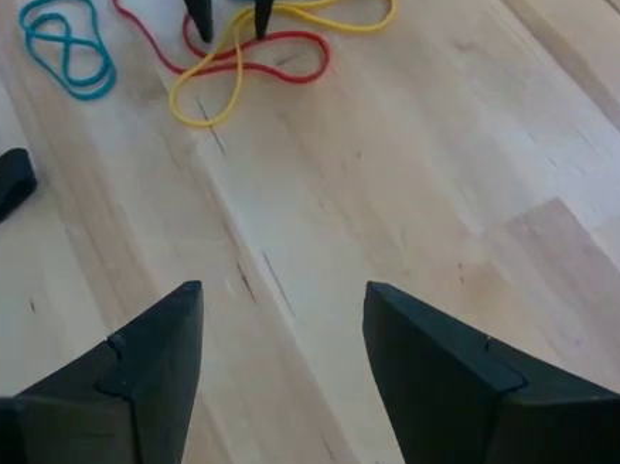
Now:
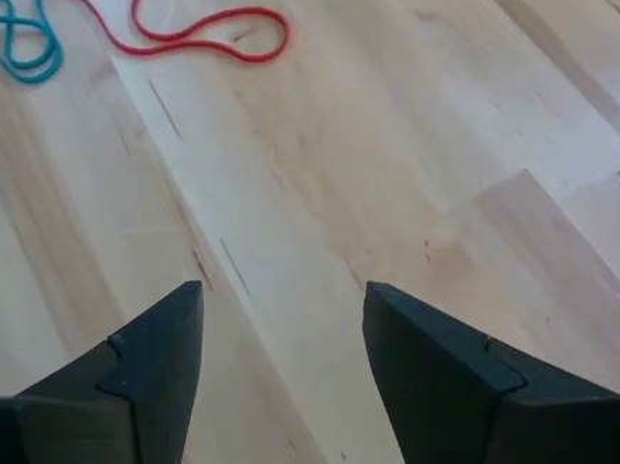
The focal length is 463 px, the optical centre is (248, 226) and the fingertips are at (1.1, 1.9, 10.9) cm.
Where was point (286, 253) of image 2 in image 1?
[326, 269]
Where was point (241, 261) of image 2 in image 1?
[282, 274]
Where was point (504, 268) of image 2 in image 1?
[535, 291]
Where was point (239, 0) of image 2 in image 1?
[284, 25]
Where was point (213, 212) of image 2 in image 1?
[256, 227]
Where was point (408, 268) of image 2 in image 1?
[443, 288]
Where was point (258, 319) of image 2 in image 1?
[297, 329]
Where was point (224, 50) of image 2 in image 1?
[268, 71]
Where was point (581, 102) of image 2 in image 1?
[613, 134]
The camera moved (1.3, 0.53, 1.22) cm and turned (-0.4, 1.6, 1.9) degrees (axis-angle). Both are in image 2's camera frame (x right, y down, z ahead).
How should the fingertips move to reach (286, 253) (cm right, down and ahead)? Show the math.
Same point in image 1: (326, 269)
Lens distortion: small
With the camera's turn undone = (326, 269) rotated by (0.4, -1.6, -1.9) degrees = (314, 263)
Disparity in x = 314 − 286 = 28 px
Pixels from centre = 314 − 248 = 66 px
Depth = (focal length × move right − pixels from centre × move ahead) ÷ disparity = (463 × 1.3 − 66 × 1.22) ÷ 28 = (601.9 − 80.52) ÷ 28 = 521.38 ÷ 28 = 18.6 cm
Right of the camera = (x − centre x) × depth ÷ focal length = (286 − 248) × 18.6 ÷ 463 = 1.5 cm
Down from the camera = (y − centre y) × depth ÷ focal length = (253 − 226) × 18.6 ÷ 463 = 1.1 cm
From the fingertips = (right, down, depth) − fingertips = (1.5, 1.1, 18.6) − (1.1, 1.9, 10.9) = (0.4, -0.8, 7.7) cm
If I closed now, would that point be between the fingertips? no
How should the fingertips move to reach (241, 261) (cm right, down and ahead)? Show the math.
Same point in image 1: (282, 274)
Lens distortion: small
With the camera's turn undone = (282, 274) rotated by (0.4, -1.6, -1.9) degrees = (271, 270)
Disparity in x = 271 − 241 = 30 px
Pixels from centre = 271 − 248 = 23 px
Depth = (focal length × move right − pixels from centre × move ahead) ÷ disparity = (463 × 1.3 − 23 × 1.22) ÷ 30 = (601.9 − 28.06) ÷ 30 = 573.84 ÷ 30 = 19.1 cm
Right of the camera = (x − centre x) × depth ÷ focal length = (241 − 248) × 19.1 ÷ 463 = -0.3 cm
Down from the camera = (y − centre y) × depth ÷ focal length = (261 − 226) × 19.1 ÷ 463 = 1.4 cm
From the fingertips = (right, down, depth) − fingertips = (-0.3, 1.4, 19.1) − (1.1, 1.9, 10.9) = (-1.4, -0.5, 8.2) cm
If I closed now, would that point be between the fingertips? no
